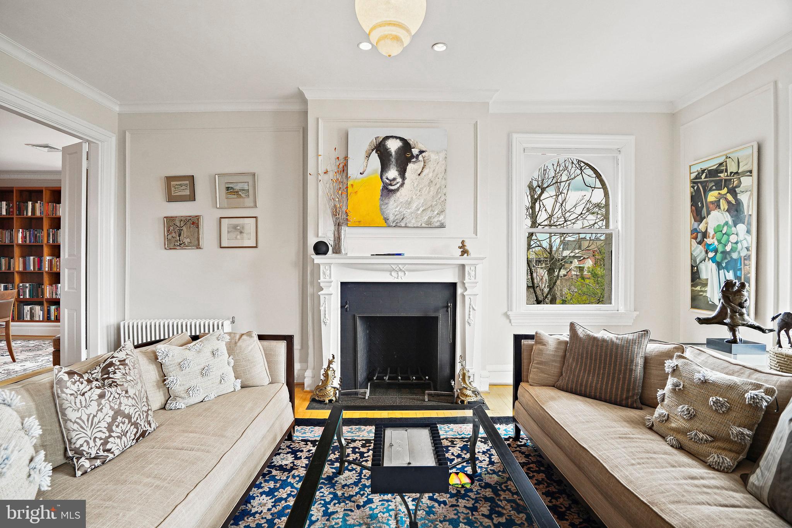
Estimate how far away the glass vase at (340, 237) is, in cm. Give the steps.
Edge pixels: (339, 224), (339, 254)
Physical size ≈ 25.3 cm
Size in the image = 254 − 224 = 30 px
Focal length ≈ 380 px
Depth = focal length × physical size / size in the image = 380 × 25.3 / 30 = 320.5 cm
